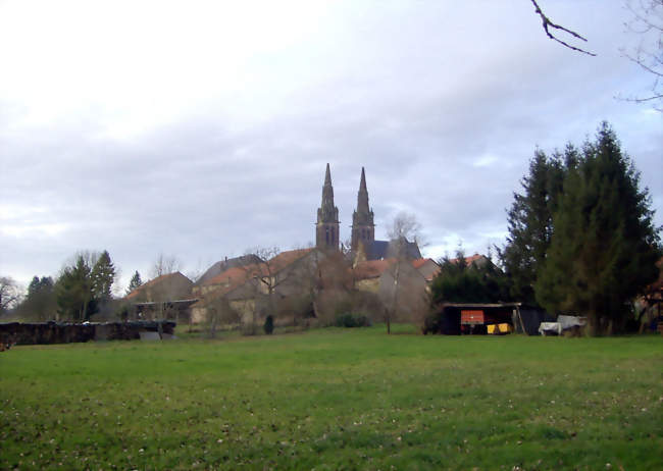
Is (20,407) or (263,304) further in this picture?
(263,304)

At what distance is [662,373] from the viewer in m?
13.5

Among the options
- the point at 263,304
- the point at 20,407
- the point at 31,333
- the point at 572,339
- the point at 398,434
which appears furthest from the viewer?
the point at 263,304

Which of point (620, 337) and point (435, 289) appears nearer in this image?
point (620, 337)

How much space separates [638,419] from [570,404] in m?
1.42

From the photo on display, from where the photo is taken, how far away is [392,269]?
212 ft

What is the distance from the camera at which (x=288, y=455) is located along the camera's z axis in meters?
7.17

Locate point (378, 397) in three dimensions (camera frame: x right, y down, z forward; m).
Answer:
(0.88, 2.98, 10.95)

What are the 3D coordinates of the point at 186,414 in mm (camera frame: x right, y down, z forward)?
(-2366, 2913, 9656)

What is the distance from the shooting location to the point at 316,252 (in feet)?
208

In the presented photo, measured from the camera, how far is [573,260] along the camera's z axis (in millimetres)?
33125

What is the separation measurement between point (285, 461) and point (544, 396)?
556 centimetres

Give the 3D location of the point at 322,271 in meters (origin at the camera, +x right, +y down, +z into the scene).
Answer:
(-0.84, 3.52, 57.66)

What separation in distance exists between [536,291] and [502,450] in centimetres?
3017

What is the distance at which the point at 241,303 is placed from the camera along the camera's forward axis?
190 feet

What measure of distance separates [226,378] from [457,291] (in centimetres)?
2854

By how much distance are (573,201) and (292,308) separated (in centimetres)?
2846

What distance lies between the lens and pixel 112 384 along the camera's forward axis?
1361 centimetres

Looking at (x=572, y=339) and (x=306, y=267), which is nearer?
(x=572, y=339)

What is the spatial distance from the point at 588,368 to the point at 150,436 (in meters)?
11.5

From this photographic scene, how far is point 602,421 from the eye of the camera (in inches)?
324

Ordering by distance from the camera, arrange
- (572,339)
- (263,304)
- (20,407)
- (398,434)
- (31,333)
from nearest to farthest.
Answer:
(398,434), (20,407), (572,339), (31,333), (263,304)

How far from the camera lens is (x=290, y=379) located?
14055mm
